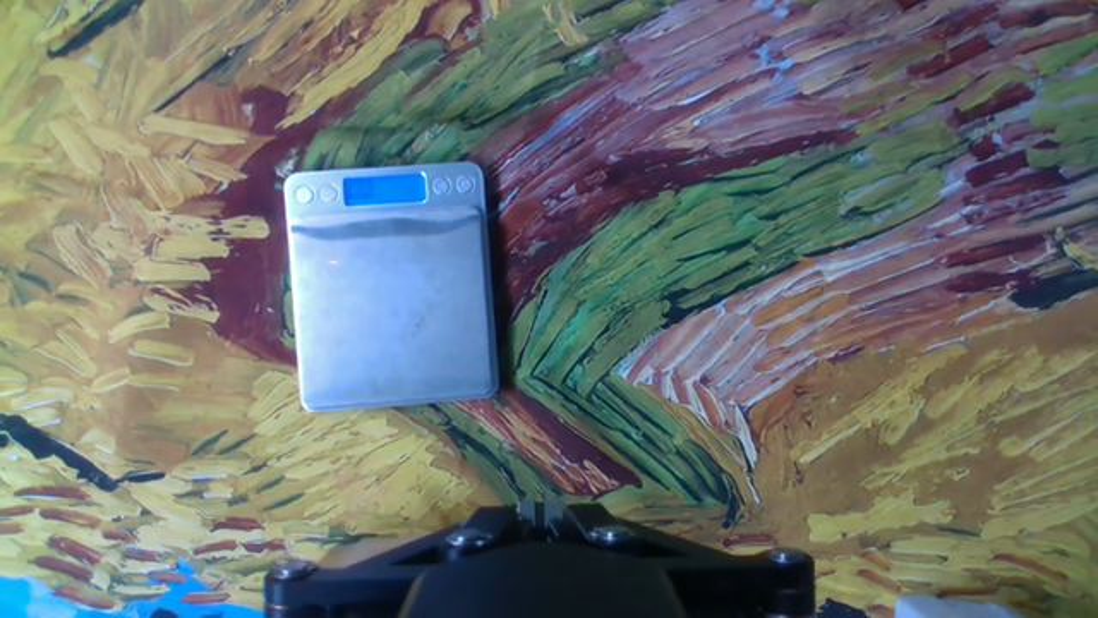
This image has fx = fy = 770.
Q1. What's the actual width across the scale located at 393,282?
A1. 101 mm.

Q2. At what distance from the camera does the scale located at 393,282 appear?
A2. 394 mm.

